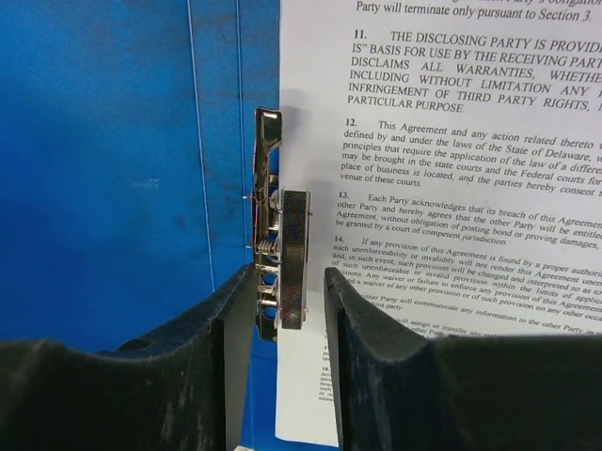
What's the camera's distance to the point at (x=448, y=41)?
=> 12.4 centimeters
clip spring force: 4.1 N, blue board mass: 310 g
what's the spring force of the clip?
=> 4.1 N
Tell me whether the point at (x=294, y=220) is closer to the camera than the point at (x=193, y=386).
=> nope
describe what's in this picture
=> Two dark gripper fingers reach toward a metal clip mechanism on a blue clipboard or folder, next to a white page of printed legal text.
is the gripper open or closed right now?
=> Open, at least partly
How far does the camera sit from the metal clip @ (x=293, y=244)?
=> 14.6 centimeters
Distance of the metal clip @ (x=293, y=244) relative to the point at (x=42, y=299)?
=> 18.3 centimeters
